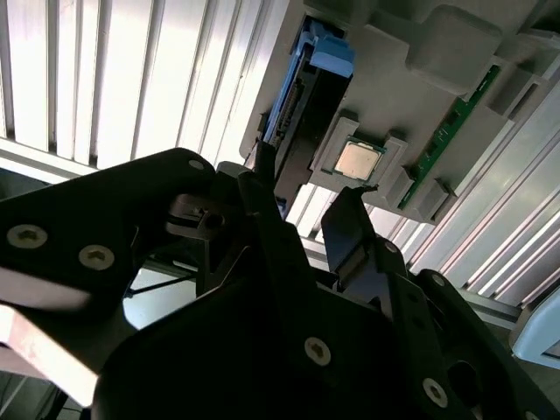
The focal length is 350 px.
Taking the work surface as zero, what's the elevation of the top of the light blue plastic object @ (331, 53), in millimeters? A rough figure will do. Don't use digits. one hundred sixty-three millimetres
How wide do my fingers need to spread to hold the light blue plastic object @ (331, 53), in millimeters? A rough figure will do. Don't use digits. fifteen millimetres
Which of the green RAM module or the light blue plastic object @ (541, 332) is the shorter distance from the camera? the green RAM module
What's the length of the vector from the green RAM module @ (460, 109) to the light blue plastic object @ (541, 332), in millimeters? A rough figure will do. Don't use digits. two hundred eighty-four millimetres
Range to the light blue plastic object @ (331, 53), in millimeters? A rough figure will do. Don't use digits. one hundred twenty-nine millimetres
